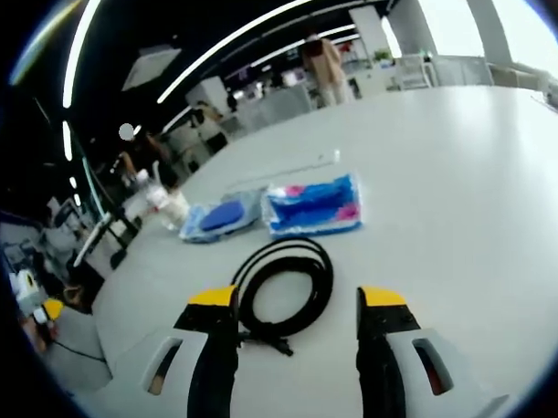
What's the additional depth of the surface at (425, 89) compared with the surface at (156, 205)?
4.9 inches

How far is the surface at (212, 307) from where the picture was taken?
3.1 inches

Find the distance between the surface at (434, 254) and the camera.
5.6 inches

